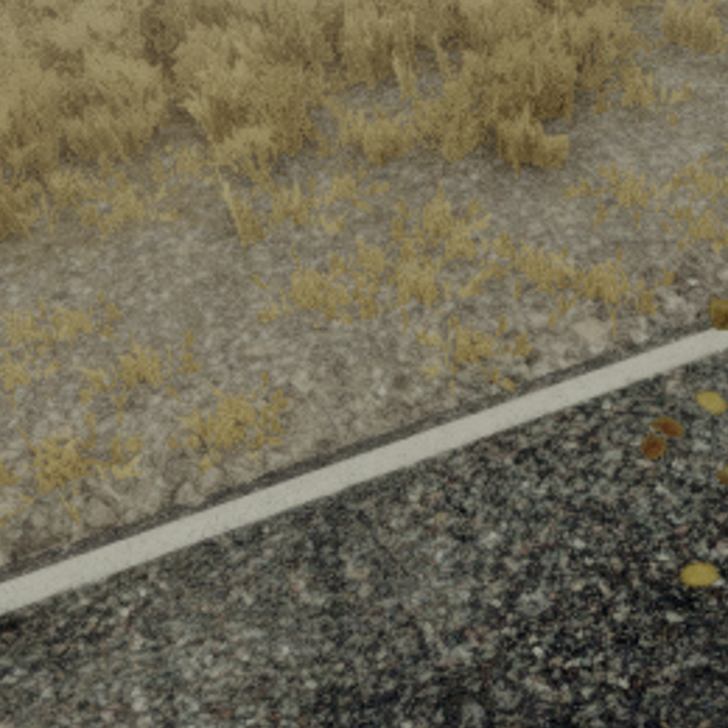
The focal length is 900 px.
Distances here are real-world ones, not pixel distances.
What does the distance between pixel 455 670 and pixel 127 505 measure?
5.84 feet

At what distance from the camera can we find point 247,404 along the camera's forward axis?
4.36 meters

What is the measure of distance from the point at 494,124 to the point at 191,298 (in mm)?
2374

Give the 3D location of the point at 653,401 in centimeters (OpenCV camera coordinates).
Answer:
(136, 18, 406)

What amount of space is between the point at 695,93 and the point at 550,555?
415cm

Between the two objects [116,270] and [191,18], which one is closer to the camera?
[116,270]

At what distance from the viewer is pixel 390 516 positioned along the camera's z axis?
12.4ft

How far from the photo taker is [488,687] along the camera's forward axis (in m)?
3.08

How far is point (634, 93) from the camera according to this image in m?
6.24

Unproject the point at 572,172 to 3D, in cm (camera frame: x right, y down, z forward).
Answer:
(134, -117, 578)

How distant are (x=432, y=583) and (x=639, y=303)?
2.15 meters

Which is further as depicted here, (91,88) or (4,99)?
(91,88)

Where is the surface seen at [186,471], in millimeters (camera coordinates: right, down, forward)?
(-785, 524, 4288)

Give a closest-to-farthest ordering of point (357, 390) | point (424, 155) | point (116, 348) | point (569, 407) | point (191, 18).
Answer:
point (569, 407) → point (357, 390) → point (116, 348) → point (424, 155) → point (191, 18)

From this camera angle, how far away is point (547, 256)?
5.20 meters

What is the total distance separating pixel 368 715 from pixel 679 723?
111 centimetres

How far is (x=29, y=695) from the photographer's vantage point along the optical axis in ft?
11.1

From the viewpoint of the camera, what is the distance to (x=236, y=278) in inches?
210

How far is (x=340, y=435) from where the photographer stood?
4333 mm

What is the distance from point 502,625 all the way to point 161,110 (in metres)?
4.47

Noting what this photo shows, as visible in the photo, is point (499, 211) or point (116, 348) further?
point (499, 211)

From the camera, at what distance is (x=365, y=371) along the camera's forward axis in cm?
467

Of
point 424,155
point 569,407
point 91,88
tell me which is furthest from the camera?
point 91,88
